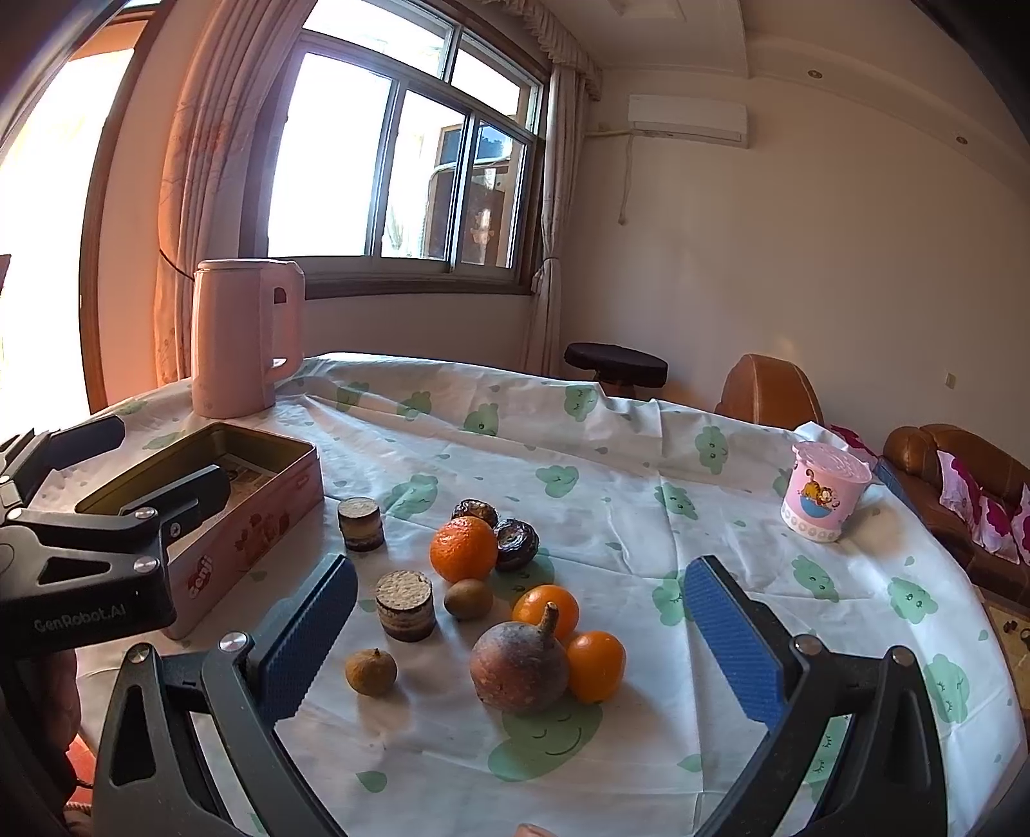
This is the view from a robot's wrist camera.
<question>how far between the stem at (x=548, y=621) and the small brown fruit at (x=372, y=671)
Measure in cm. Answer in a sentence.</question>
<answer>The distance from the stem to the small brown fruit is 9.0 cm.</answer>
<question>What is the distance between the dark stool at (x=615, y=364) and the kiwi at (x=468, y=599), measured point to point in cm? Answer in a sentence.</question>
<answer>The kiwi lies at a distance from the dark stool of about 196.0 cm.</answer>
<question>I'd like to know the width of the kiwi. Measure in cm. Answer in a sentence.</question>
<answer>The kiwi is approximately 3.0 cm in width.</answer>
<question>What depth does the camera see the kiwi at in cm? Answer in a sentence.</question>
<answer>The distance between the lens and the kiwi is 21.7 cm.</answer>
